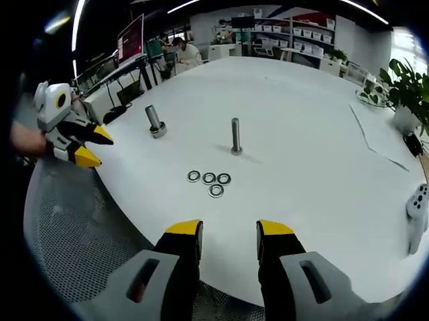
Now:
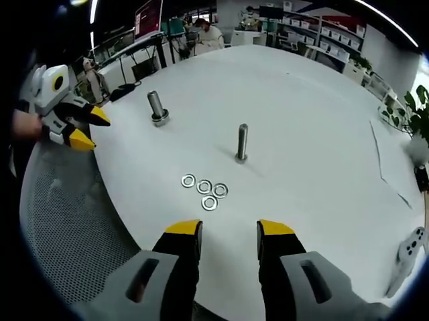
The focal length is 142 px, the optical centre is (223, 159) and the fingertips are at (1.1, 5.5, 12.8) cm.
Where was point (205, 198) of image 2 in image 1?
[211, 188]
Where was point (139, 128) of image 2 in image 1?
[138, 142]
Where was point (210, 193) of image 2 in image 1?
[215, 183]
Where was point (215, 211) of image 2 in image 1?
[221, 198]
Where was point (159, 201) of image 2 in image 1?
[168, 198]
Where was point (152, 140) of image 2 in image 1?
[152, 150]
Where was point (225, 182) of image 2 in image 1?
[227, 172]
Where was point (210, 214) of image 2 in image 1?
[216, 202]
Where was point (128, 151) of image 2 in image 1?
[132, 163]
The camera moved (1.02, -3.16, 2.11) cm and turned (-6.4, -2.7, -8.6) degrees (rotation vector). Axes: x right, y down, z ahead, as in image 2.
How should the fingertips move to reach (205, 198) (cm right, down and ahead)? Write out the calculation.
Same point in image 1: (211, 188)
Lens distortion: small
Corrected for the turn = (211, 188) rotated by (6.4, 2.7, 8.6) degrees = (215, 170)
Disparity in y = 170 − 198 = -28 px
Pixels from centre = 170 − 159 = 11 px
Depth = (focal length × move down − pixels from centre × move ahead) ÷ disparity = (142 × (-3.16) − 11 × 2.11) ÷ (-28) = (-448.72 − 23.21) ÷ (-28) = -471.93 ÷ (-28) = 16.9 cm
Right of the camera ≈ -2.3 cm
Down from the camera ≈ 4.8 cm
Offset = (right, down, depth) − fingertips = (-2.3, 4.8, 16.9) − (1.1, 5.5, 12.8) = (-3.4, -0.7, 4.1) cm
Is that point where the fingertips would close? no
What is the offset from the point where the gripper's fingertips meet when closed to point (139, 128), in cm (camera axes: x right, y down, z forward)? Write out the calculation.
Same point in image 1: (138, 142)
Lens distortion: large, but it has little effect on this depth
Corrected for the turn = (138, 142) rotated by (6.4, 2.7, 8.6) degrees = (150, 114)
Disparity in y = 114 − 128 = -14 px
Pixels from centre = 114 − 159 = -45 px
Depth = (focal length × move down − pixels from centre × move ahead) ÷ disparity = (142 × (-3.16) − (-45) × 2.11) ÷ (-14) = (-448.72 − (-94.95)) ÷ (-14) = -353.77 ÷ (-14) = 25.3 cm
Right of the camera ≈ -17.7 cm
Down from the camera ≈ -6.4 cm
Offset = (right, down, depth) − fingertips = (-17.7, -6.4, 25.3) − (1.1, 5.5, 12.8) = (-18.8, -11.9, 12.5) cm
Is that point where the fingertips would close? no
